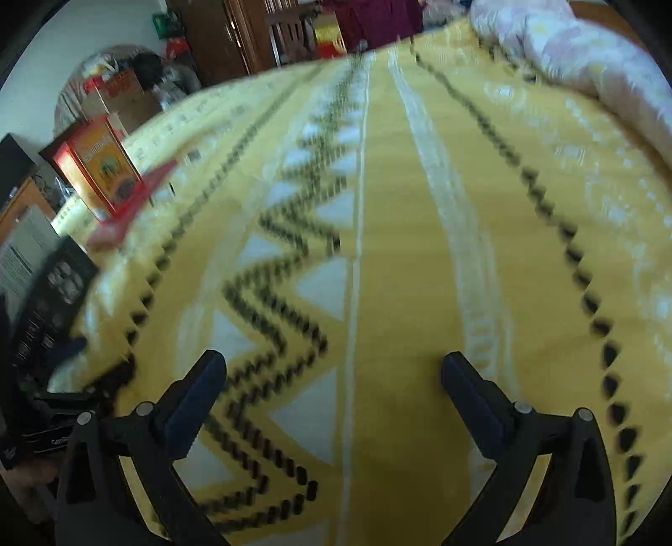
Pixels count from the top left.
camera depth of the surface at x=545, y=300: 4 inches.
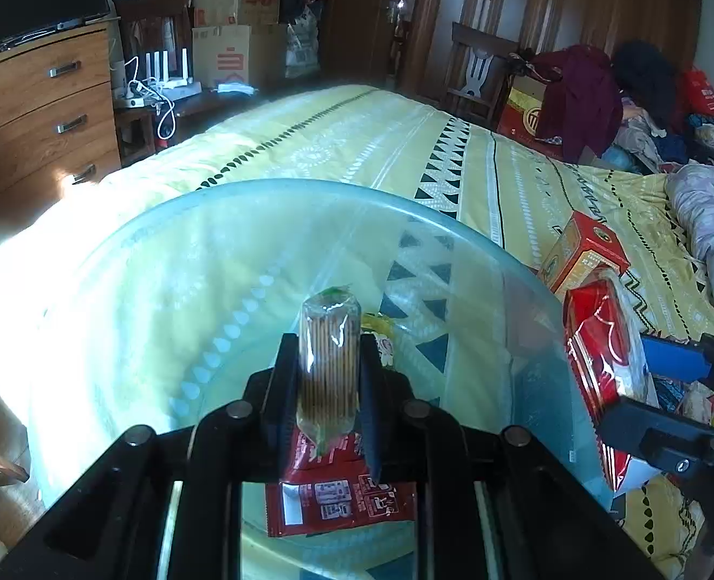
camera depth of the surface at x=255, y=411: 3 inches.
